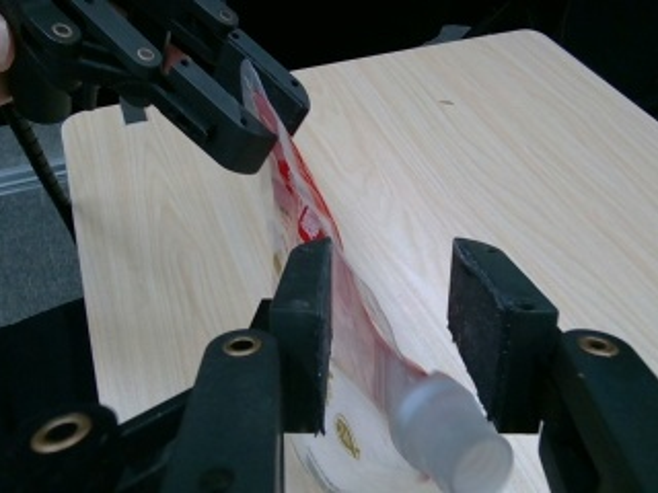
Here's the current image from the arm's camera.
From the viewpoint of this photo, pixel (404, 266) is 35.3 centimetres away.
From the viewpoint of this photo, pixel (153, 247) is 35.4 centimetres away.
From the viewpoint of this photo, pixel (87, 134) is 42.8 centimetres away.
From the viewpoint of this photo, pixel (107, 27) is 14.1 centimetres away.
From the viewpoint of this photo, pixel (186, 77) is 14.3 centimetres away.
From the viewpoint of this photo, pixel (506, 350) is 7.2 centimetres away.
